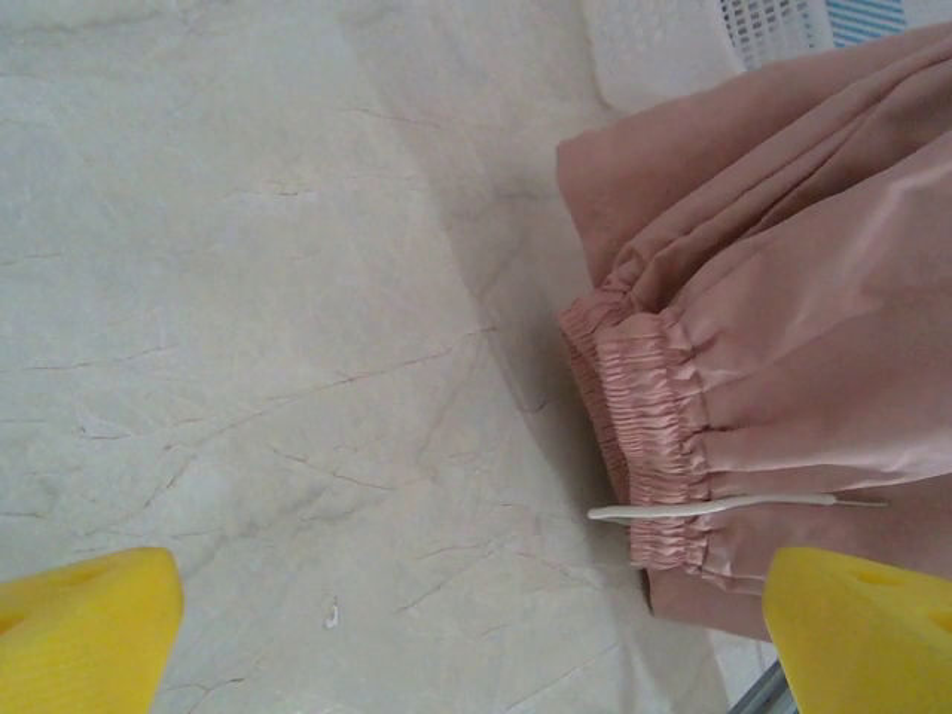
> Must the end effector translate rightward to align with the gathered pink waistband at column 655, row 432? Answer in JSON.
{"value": true}
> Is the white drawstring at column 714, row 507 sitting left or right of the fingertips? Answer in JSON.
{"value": "right"}
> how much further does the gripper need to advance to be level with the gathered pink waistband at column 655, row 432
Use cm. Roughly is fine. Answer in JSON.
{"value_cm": 15}
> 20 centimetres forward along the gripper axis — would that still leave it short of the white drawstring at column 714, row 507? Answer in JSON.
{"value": false}
